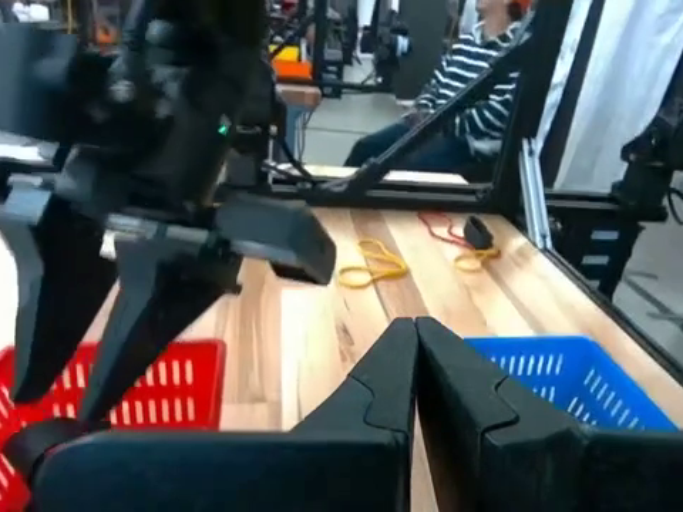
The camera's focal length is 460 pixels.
From the camera's viewpoint, the closer of the spot at (14, 434) and the spot at (168, 262) is the spot at (168, 262).
Straight-line distance, the spot at (147, 24) to the spot at (60, 202): 8cm.
Straight-line distance, the spot at (76, 54) to the spot at (168, 262): 7cm.
